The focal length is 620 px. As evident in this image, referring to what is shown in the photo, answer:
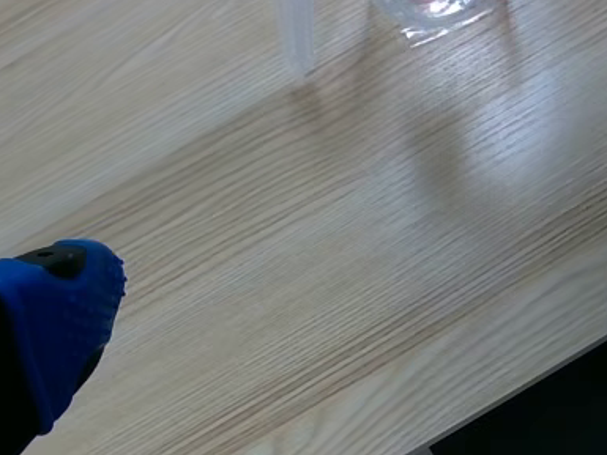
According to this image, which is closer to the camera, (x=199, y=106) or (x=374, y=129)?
(x=374, y=129)

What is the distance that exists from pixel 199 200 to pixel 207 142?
36mm

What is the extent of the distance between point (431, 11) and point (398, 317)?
0.163 m

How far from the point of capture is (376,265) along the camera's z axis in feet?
0.949

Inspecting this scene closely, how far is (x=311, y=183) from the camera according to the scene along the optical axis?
1.039 feet

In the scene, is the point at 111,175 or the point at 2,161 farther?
the point at 2,161

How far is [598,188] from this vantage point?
27.6 centimetres

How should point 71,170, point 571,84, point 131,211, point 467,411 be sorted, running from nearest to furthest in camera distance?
point 467,411 → point 571,84 → point 131,211 → point 71,170

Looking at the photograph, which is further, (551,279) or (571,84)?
(571,84)

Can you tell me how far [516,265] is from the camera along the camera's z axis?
0.891ft

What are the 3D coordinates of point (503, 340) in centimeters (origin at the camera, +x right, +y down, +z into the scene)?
(8.5, 4.8, 26.0)

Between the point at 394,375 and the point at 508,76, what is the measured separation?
6.34 inches

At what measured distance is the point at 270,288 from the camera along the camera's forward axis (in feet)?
0.981

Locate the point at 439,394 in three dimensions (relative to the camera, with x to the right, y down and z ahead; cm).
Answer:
(5.7, 7.0, 25.8)

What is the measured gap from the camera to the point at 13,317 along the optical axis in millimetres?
82

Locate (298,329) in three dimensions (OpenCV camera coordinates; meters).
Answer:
(-0.002, 0.048, 0.286)

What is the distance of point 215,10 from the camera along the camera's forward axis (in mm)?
387

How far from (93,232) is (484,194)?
207 millimetres

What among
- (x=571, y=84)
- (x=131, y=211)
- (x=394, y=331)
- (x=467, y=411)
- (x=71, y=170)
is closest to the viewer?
(x=467, y=411)

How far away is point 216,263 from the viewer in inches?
12.31

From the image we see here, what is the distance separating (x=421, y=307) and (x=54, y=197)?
0.220 m

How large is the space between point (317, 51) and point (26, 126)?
7.43 inches

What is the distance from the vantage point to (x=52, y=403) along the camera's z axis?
9.2 centimetres
